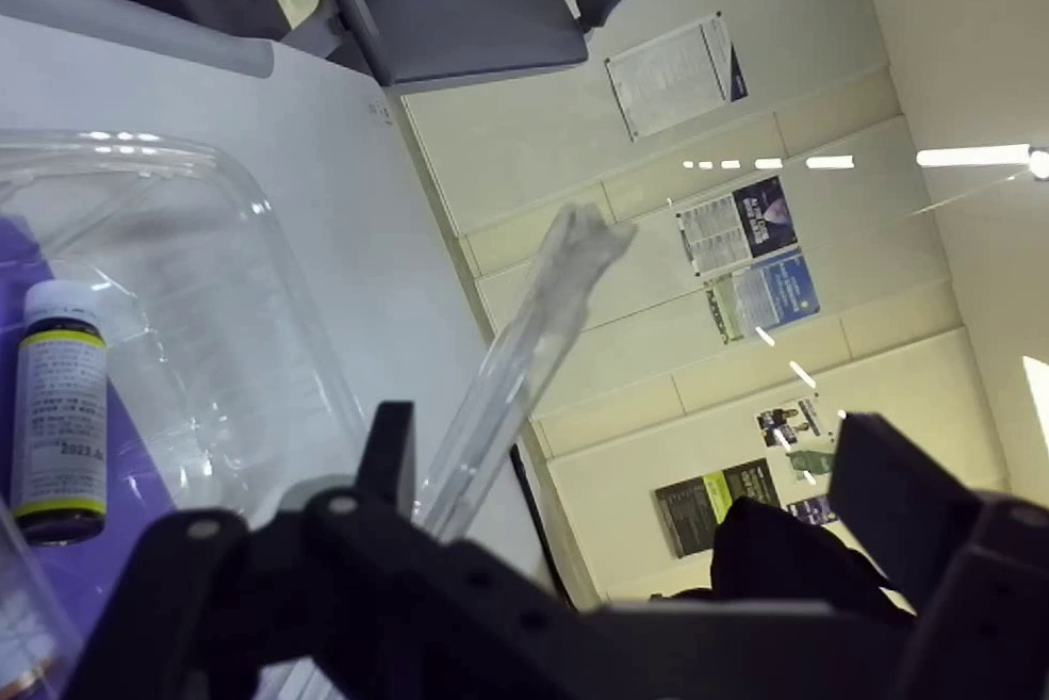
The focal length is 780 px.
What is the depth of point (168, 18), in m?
0.43
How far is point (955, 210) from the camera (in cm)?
431.2
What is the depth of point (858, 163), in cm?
461.3
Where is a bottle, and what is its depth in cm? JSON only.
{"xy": [59, 485], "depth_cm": 21.7}
